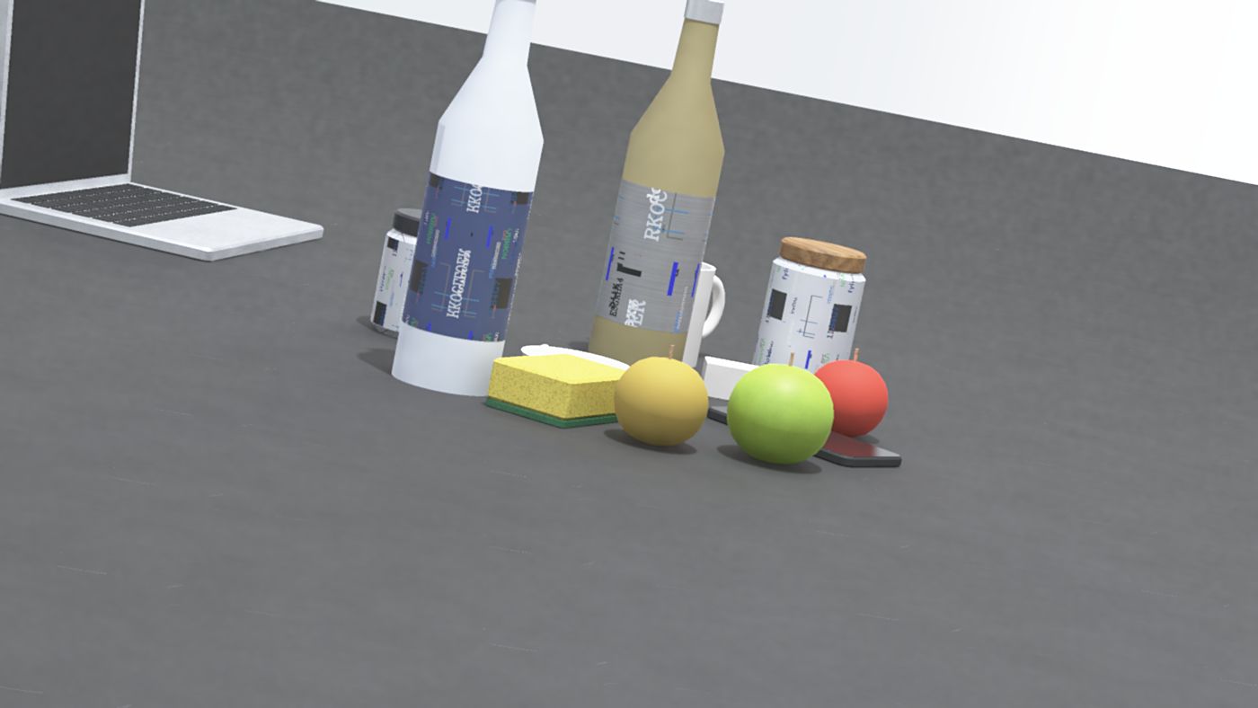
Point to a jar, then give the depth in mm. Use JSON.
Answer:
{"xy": [810, 305], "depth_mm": 2376}

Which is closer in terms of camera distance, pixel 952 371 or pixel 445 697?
pixel 445 697

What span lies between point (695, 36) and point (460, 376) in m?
0.380

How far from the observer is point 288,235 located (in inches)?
106.37

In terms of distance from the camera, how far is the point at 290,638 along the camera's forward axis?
1406mm

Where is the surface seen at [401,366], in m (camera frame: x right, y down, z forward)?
(-0.163, 0.009, 2.143)

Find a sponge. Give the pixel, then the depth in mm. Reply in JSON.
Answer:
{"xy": [554, 389], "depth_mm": 2079}

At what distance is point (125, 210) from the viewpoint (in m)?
2.633

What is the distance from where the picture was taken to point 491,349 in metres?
2.140

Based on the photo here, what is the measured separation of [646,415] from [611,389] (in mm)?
74

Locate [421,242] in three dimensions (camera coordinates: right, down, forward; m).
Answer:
(-0.148, -0.080, 2.133)

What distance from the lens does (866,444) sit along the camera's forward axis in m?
2.216

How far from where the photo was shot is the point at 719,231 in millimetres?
3560

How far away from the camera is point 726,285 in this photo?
10.041 ft

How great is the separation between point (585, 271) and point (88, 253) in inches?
25.43

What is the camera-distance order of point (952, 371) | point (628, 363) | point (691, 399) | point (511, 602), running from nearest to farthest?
point (511, 602), point (691, 399), point (628, 363), point (952, 371)

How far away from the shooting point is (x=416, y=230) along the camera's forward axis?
2.308 meters

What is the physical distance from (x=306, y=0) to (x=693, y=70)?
14.367 feet

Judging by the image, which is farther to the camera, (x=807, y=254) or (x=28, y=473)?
(x=807, y=254)
